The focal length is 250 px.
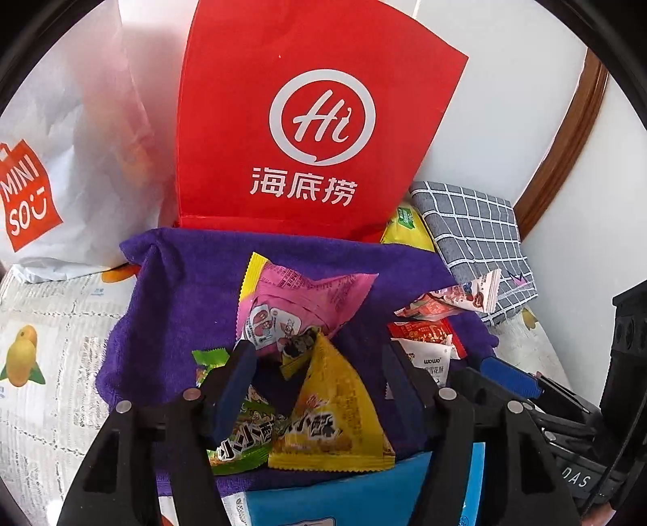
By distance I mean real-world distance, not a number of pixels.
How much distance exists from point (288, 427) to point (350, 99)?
0.749 ft

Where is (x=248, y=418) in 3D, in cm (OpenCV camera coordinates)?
(-3.8, 7.6, 11.8)

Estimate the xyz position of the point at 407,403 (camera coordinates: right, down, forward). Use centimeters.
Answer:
(3.3, 4.5, 8.0)

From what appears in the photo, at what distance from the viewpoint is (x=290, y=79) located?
132mm

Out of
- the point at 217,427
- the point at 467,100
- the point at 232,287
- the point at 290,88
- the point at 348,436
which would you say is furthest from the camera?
the point at 467,100

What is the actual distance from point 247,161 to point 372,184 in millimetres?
116

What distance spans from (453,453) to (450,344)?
0.573 feet

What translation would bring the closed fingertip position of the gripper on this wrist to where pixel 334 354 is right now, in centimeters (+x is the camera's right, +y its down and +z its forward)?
(0.9, 0.8, 1.0)

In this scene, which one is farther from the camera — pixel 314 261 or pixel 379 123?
pixel 314 261

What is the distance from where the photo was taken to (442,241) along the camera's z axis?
0.967 feet

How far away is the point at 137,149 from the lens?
0.490 feet

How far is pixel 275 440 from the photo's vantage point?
0.123m

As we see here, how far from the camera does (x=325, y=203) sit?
0.227 metres

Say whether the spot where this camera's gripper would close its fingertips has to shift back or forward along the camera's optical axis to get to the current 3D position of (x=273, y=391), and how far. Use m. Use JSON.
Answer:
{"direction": "forward", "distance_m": 0.025}

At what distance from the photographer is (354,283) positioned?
191 millimetres

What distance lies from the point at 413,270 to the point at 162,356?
276 mm

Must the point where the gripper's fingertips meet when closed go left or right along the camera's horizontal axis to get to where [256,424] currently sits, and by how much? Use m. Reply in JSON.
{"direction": "left", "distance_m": 0.034}

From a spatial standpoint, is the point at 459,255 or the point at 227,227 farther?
the point at 459,255

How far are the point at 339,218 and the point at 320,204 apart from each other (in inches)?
1.09

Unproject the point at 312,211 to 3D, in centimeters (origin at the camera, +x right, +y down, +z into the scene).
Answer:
(-0.6, -6.6, 23.0)

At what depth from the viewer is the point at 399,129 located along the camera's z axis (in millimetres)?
179

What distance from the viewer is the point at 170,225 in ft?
0.743

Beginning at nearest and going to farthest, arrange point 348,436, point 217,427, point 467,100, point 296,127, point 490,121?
point 217,427 < point 348,436 < point 296,127 < point 467,100 < point 490,121

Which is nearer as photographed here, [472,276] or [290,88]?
[290,88]

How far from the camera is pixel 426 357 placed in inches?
7.22

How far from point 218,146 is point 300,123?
0.212ft

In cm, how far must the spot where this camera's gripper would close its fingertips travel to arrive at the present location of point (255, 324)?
4.3
